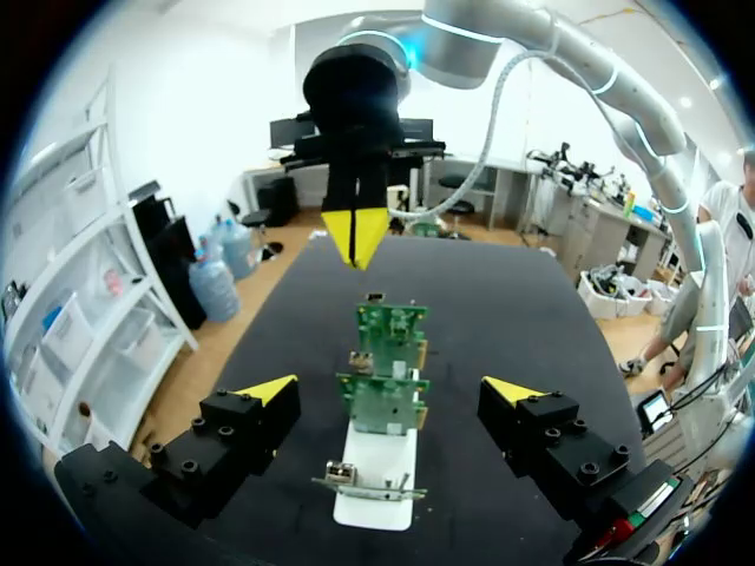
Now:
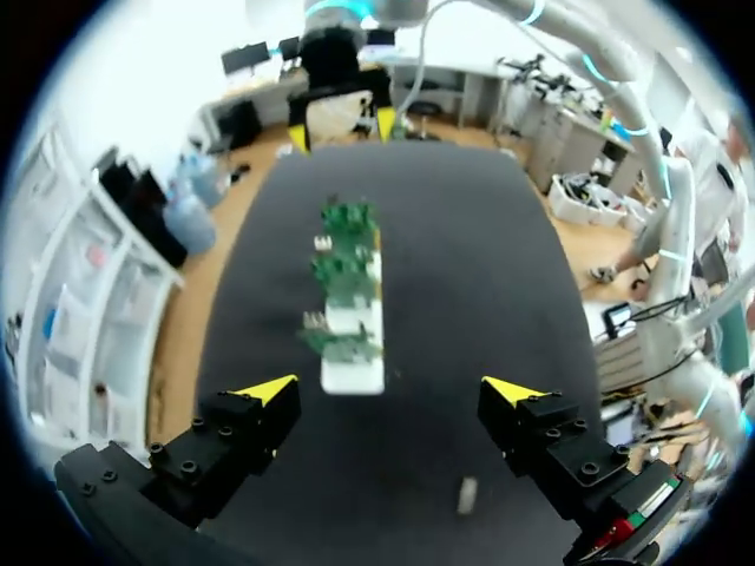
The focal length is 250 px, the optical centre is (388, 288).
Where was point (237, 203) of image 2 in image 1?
[266, 277]
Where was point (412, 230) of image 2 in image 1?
[455, 340]
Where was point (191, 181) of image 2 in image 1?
[223, 245]
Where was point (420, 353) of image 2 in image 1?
[459, 485]
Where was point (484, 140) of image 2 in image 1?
[512, 241]
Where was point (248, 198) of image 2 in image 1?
[278, 273]
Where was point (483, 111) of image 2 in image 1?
[512, 211]
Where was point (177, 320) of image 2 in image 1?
[182, 377]
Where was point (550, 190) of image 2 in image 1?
[579, 287]
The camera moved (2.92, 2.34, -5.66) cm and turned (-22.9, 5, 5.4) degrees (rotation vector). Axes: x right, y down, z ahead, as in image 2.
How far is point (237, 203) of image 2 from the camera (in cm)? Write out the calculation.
In image 1: (266, 277)
Lens distortion: too large to triangulate
Estimated depth ≈ 159.6 cm
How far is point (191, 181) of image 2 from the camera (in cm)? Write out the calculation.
In image 1: (223, 245)
Lens distortion: too large to triangulate
Estimated depth ≈ 130.4 cm
